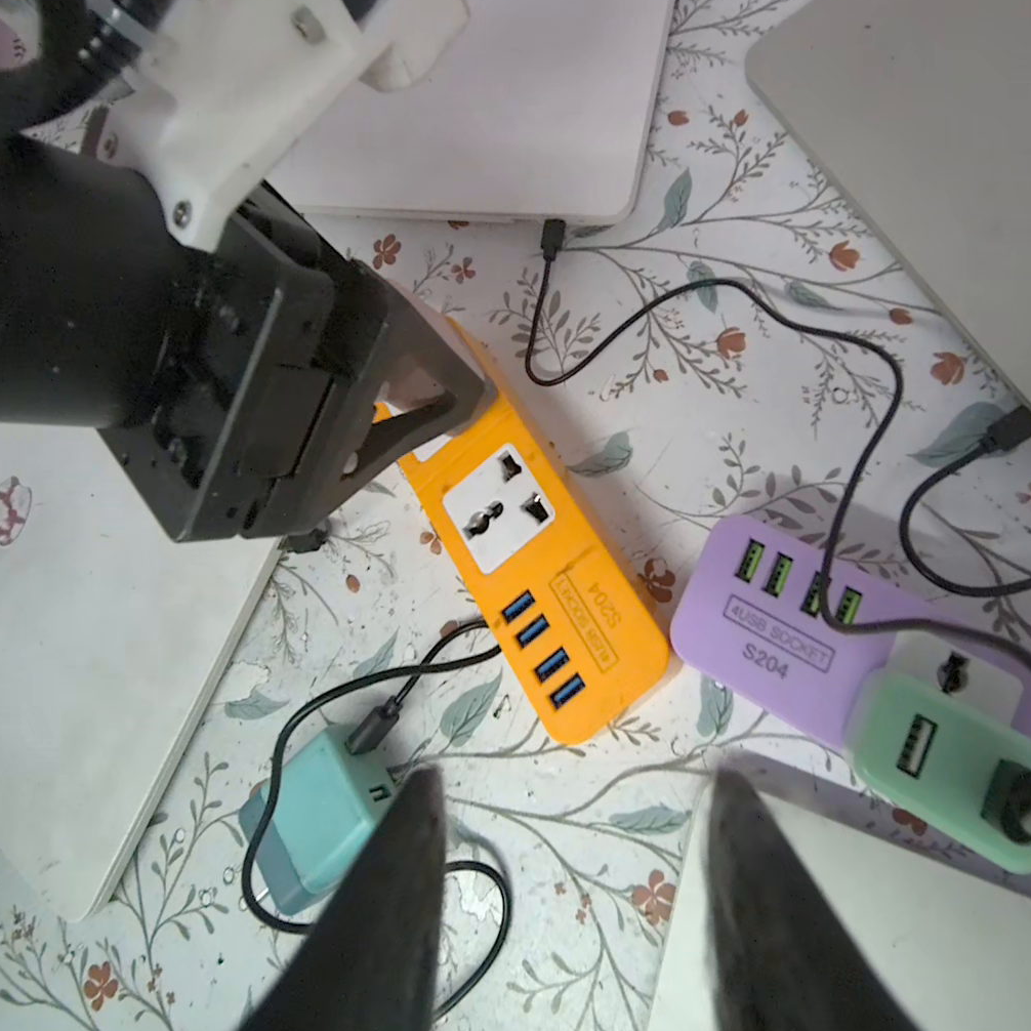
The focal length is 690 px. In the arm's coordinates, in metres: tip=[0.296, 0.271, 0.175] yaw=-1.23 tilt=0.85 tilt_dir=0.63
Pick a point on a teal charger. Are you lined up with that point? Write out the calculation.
Teal charger: at (334, 800)
Where the gripper would land if lowered straight down: (723, 739)
Gap right in the picture ≈ -0.134 m
Gap up in the picture ≈ -0.019 m
Picture right, in the arm's axes = (cos(yaw), sin(yaw)) = (cos(-1.23), sin(-1.23)) = (0.334, -0.942)
Picture up, in the arm's axes = (-sin(yaw), cos(yaw)) = (0.942, 0.334)
Move = gap right × picture right + gap up × picture up = -0.134 × (0.334, -0.942) + (-0.019) × (0.942, 0.334) = (-0.063, 0.120) m
New position = tip + move = (0.296, 0.271) + (-0.063, 0.120) = (0.233, 0.391) m
Distance to move = √((-0.063)² + 0.120²) = 0.136 m
Lined up (within 0.02 m)? 0.136 ≥ 0.02, so no
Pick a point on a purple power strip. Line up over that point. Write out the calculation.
Purple power strip: at (751, 637)
Where the gripper would land if lowered straight down: (723, 739)
Gap right in the picture ≈ 0.015 m
Gap up in the picture ≈ 0.030 m
Picture right, in the arm's axes = (cos(yaw), sin(yaw)) = (cos(-1.23), sin(-1.23)) = (0.334, -0.942)
Picture up, in the arm's axes = (-sin(yaw), cos(yaw)) = (0.942, 0.334)
Move = gap right × picture right + gap up × picture up = 0.015 × (0.334, -0.942) + 0.030 × (0.942, 0.334) = (0.033, -0.004) m
New position = tip + move = (0.296, 0.271) + (0.033, -0.004) = (0.329, 0.267) m
Distance to move = √(0.033² + (-0.004)²) = 0.033 m
Lined up before the move (within 0.02 m)? 0.033 ≥ 0.02, so no
